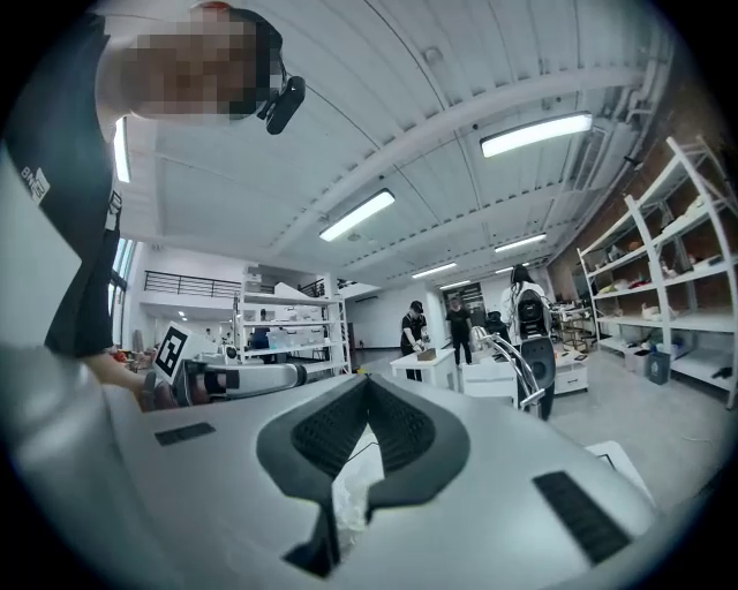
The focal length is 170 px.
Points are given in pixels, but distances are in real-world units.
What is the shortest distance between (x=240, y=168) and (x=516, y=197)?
391.7 centimetres

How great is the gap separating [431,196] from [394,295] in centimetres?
348.0

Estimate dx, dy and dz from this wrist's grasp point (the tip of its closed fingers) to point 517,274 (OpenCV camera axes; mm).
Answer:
(1501, -268, 1347)

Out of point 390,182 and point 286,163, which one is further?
point 390,182

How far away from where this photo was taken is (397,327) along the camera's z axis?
529.9 centimetres

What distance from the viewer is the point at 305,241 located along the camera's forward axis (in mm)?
3073

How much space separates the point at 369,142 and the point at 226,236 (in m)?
2.723

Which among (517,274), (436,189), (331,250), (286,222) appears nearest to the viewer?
(517,274)

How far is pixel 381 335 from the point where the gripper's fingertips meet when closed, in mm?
5641

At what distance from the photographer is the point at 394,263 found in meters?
4.782

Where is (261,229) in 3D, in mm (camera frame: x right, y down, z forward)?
(-1796, -1097, 2516)

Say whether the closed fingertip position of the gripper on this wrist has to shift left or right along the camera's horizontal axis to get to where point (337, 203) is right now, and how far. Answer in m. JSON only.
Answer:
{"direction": "left", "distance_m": 0.401}

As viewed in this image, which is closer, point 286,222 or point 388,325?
point 286,222

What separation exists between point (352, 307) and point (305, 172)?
4.875m

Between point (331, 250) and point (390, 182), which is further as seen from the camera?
point (331, 250)

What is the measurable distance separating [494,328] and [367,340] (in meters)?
3.868

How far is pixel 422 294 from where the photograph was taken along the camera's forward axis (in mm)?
5021

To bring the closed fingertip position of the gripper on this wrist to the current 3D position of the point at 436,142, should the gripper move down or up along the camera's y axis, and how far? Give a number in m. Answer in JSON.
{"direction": "up", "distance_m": 1.656}

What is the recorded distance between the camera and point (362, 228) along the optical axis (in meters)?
2.972

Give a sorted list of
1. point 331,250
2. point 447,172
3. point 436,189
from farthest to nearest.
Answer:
point 331,250 → point 436,189 → point 447,172

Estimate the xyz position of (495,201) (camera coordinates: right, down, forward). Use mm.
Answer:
(2119, -1606, 2356)

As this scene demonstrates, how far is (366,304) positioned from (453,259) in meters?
3.135

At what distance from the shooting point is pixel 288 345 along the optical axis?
9.272ft

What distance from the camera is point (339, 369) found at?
385.8cm

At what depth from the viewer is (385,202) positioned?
180.3 cm

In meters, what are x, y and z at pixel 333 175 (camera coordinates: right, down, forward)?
(-0.418, -1.404, 1.775)

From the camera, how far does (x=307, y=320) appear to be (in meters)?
3.114
